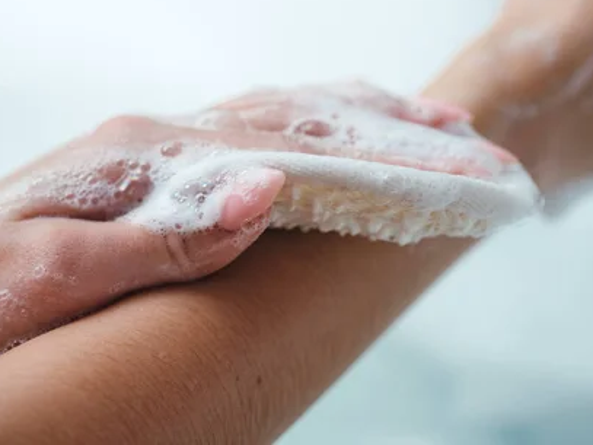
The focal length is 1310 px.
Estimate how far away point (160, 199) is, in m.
0.362
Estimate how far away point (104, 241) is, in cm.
34.6
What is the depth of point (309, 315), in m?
0.363
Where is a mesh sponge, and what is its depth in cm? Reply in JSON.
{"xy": [359, 197], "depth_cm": 36.1}
